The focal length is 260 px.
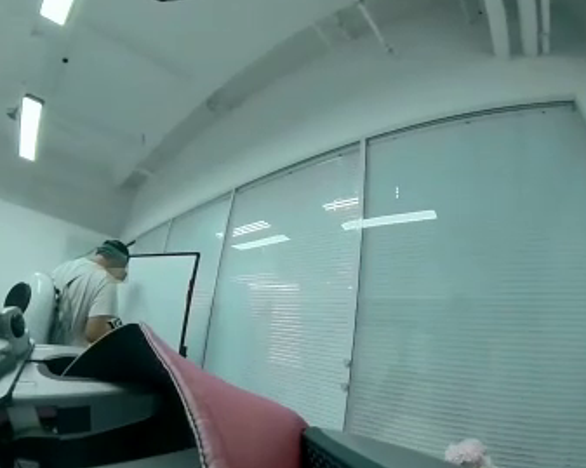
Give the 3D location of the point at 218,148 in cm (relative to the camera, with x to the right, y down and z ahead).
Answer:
(-69.1, -81.0, 246.6)

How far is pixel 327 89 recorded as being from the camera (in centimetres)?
175.8

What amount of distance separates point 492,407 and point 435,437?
23.1 centimetres

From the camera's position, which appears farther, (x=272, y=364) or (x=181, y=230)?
(x=181, y=230)

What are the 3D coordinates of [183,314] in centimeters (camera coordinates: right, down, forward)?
(-63.2, 43.3, 138.8)

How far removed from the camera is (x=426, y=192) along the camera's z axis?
107.4 cm

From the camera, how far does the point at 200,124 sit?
2864 millimetres

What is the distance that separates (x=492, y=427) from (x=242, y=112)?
2770 millimetres

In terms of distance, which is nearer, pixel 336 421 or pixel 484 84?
pixel 336 421

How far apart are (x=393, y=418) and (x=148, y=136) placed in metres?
3.459

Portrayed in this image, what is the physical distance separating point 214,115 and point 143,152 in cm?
112.1

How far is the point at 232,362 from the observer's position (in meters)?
1.404

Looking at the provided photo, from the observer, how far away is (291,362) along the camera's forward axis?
1160 millimetres

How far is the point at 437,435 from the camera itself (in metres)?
0.665

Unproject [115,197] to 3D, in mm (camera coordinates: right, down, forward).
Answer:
(-2789, -692, 3850)

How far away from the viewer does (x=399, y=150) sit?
4.082 feet

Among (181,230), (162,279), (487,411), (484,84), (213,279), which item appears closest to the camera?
(487,411)

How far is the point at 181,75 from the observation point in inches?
85.98

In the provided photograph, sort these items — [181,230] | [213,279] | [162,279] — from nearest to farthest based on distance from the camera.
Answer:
[162,279] → [213,279] → [181,230]

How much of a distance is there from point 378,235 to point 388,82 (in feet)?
3.141

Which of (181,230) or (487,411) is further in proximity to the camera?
(181,230)

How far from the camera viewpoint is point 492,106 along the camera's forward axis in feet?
3.271

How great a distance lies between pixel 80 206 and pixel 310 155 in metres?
3.707
